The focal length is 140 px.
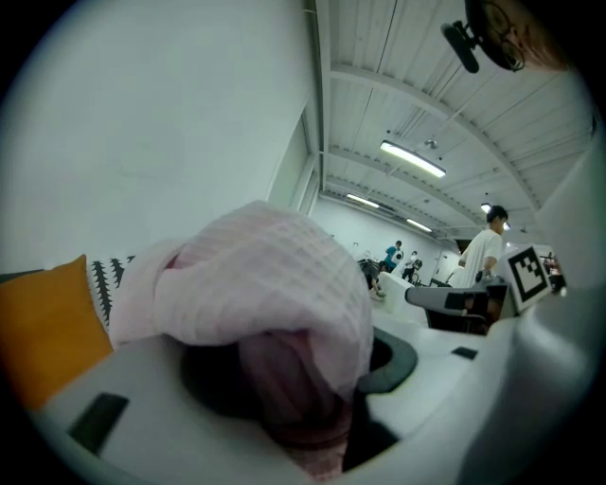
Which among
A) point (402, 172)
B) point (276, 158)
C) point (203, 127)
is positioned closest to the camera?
point (203, 127)

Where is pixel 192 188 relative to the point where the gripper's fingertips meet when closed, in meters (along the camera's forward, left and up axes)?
(0.422, 0.502, 0.304)

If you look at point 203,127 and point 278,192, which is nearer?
point 203,127

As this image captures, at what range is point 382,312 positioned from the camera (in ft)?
7.410

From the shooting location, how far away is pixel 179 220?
518mm

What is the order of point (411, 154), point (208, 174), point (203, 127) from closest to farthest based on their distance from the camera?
point (203, 127) → point (208, 174) → point (411, 154)

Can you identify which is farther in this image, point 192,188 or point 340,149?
point 340,149

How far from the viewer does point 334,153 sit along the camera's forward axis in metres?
2.820

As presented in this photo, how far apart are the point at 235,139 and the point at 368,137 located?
2524mm

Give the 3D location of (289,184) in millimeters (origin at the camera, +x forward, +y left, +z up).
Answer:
(2321, 211, 1004)

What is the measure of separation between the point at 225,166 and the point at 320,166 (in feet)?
11.734

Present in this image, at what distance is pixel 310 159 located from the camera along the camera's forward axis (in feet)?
9.437

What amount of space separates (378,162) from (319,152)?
133.6 centimetres

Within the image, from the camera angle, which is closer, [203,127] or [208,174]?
[203,127]

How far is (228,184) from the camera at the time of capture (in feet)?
2.488

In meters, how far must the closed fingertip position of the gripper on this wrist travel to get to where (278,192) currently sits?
2.058

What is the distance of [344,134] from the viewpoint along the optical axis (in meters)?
2.252

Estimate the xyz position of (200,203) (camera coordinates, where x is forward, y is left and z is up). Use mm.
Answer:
(607, 501, 198)

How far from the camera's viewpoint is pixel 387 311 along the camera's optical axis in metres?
2.355

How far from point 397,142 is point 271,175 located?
2312 millimetres

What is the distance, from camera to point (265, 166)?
42.77 inches

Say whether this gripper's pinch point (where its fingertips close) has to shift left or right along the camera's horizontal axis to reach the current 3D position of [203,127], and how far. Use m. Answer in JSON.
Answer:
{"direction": "left", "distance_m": 0.431}

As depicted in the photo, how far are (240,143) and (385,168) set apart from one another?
10.495 ft

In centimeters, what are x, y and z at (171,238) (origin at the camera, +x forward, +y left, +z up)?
(50.2, 57.2, 2.2)

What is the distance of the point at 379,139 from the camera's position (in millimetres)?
2028

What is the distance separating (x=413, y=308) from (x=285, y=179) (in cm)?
317.8
